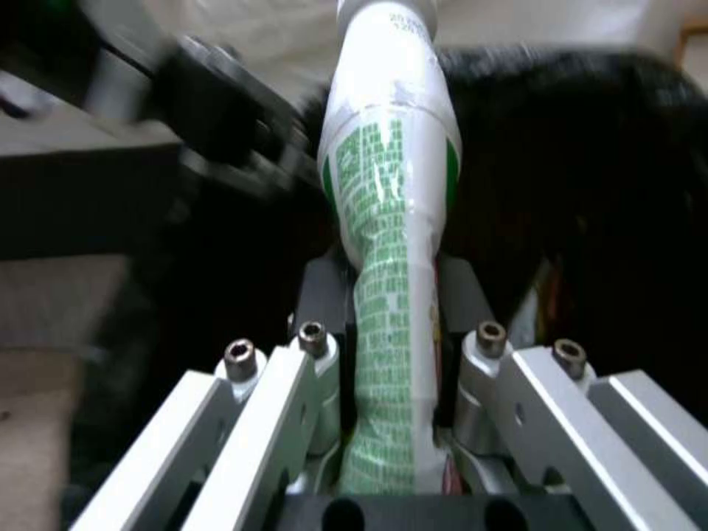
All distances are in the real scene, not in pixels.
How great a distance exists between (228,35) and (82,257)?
1.155 ft

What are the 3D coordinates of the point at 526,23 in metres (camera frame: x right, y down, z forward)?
(0.254, -0.272, 0.530)

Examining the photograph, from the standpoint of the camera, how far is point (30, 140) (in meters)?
0.457

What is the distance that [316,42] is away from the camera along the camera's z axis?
469mm

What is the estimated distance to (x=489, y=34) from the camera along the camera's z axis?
524mm

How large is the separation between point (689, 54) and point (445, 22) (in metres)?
0.403

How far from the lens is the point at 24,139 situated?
1.495 feet

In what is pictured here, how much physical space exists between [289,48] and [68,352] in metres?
0.589

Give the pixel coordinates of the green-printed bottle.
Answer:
(387, 250)

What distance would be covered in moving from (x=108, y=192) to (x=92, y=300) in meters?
0.165

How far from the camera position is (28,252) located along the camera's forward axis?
1.732 feet

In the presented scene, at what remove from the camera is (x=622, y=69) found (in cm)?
14.8

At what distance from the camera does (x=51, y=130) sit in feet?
1.487

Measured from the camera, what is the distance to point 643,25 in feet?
1.769

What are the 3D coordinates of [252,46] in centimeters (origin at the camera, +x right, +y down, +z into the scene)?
(-12.9, -20.9, 45.1)
